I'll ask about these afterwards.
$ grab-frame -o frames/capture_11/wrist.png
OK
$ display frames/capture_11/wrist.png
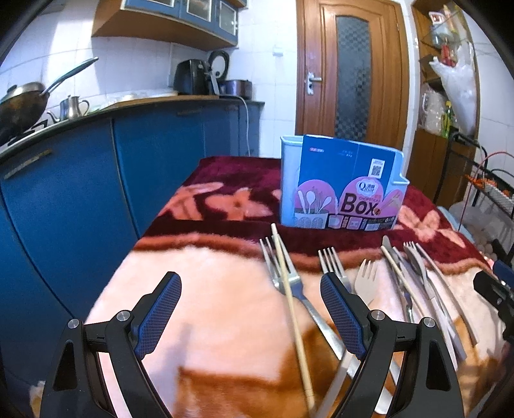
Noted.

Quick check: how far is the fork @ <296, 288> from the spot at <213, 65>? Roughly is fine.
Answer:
Roughly 62 inches
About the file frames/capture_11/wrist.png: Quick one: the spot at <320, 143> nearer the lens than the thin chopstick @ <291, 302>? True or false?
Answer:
False
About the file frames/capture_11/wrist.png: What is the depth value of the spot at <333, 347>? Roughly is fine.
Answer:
Roughly 5 inches
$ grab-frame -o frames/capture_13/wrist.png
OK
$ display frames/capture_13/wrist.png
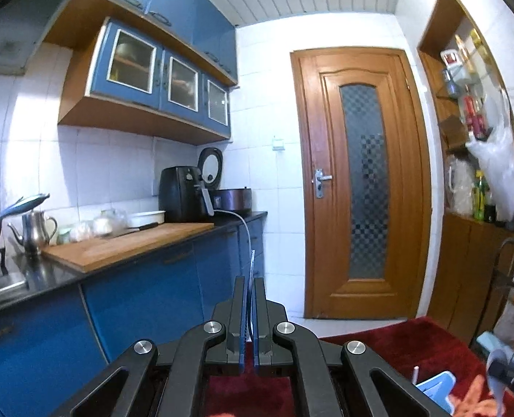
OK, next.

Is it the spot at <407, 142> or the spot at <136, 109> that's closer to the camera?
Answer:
The spot at <136, 109>
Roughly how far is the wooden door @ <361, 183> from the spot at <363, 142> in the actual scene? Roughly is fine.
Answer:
Roughly 10 inches
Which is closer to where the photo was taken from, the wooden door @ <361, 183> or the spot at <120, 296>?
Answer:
The spot at <120, 296>
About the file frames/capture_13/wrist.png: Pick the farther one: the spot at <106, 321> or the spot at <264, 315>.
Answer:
The spot at <106, 321>
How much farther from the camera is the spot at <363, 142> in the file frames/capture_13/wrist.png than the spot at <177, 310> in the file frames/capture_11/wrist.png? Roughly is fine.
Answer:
43 inches
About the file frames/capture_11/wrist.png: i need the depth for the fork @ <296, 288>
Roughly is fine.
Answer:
Roughly 7 inches
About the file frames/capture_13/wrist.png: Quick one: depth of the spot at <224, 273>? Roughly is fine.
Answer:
Roughly 39 inches
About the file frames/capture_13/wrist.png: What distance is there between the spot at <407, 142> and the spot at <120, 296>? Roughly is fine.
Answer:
Roughly 63 inches
